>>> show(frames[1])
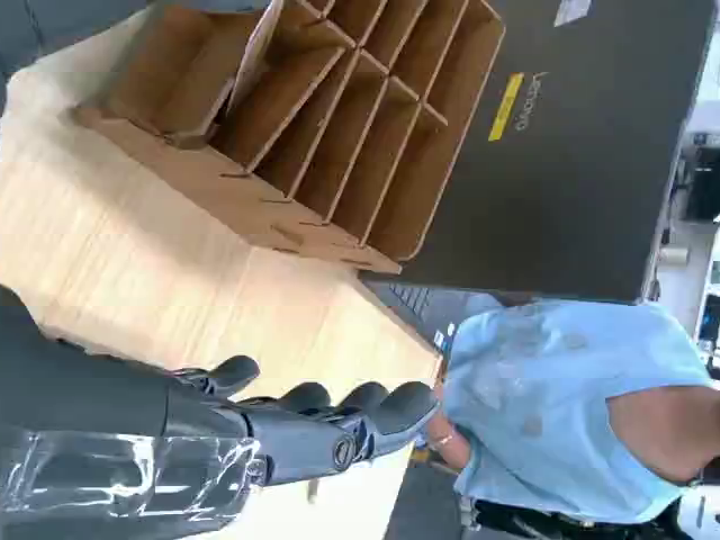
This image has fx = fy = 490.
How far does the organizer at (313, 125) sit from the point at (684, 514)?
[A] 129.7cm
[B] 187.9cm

[B]

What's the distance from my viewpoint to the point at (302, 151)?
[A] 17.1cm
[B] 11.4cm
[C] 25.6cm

[C]

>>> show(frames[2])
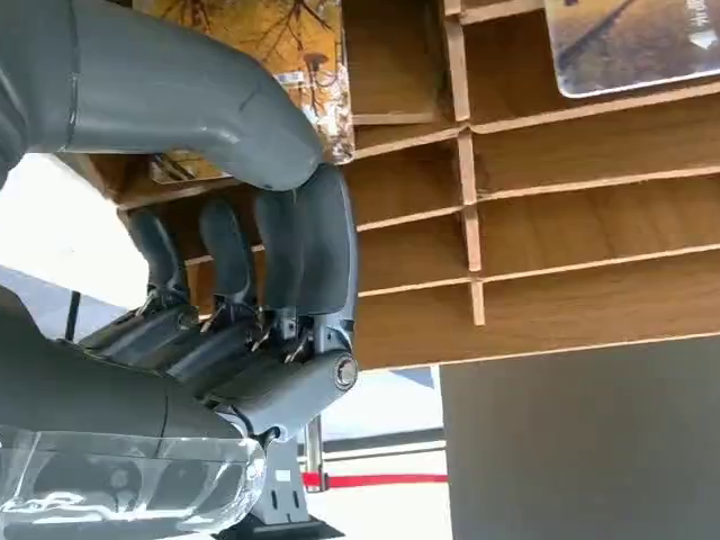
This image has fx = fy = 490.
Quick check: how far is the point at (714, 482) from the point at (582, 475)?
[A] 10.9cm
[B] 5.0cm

[B]

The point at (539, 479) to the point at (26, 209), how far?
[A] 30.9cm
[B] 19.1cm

[A]

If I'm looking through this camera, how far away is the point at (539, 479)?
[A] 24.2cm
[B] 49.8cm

[A]

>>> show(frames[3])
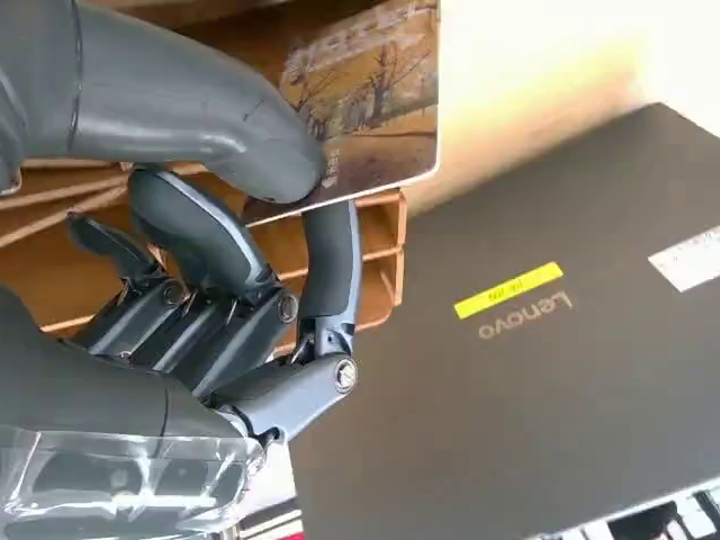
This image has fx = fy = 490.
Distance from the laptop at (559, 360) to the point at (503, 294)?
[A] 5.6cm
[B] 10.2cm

[A]

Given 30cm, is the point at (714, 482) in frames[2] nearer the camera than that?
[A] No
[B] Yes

[B]

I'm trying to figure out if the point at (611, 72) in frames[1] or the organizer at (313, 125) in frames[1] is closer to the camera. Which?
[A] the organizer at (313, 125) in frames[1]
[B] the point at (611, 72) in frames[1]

[A]

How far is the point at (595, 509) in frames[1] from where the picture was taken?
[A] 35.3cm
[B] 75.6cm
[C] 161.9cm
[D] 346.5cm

[B]

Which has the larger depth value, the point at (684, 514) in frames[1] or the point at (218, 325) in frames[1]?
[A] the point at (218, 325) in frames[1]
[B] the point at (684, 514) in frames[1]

[B]

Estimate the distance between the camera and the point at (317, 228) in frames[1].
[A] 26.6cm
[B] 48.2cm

[A]

